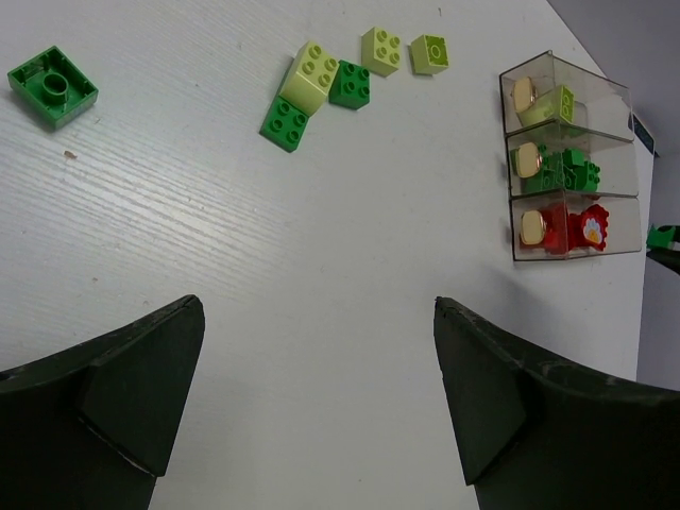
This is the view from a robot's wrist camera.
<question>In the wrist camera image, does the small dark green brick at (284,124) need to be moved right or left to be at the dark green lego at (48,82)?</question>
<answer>Left</answer>
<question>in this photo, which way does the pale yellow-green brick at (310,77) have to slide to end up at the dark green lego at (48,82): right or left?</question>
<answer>Left</answer>
